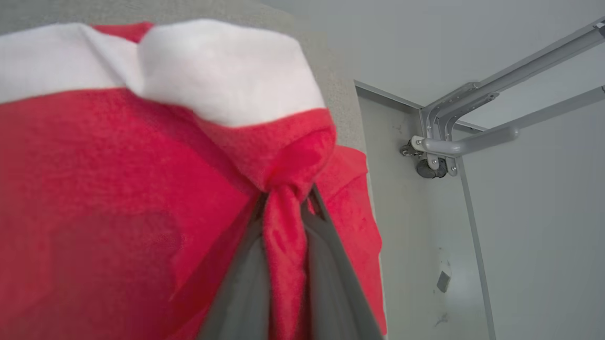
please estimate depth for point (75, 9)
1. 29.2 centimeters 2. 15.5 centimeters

2

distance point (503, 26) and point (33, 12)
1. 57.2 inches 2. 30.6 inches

2

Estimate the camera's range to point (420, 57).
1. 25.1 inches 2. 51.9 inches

1

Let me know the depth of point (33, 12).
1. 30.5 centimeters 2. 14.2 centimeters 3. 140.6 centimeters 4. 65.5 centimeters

2

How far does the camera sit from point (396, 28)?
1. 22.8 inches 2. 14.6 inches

1

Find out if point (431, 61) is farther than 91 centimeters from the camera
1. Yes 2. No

2

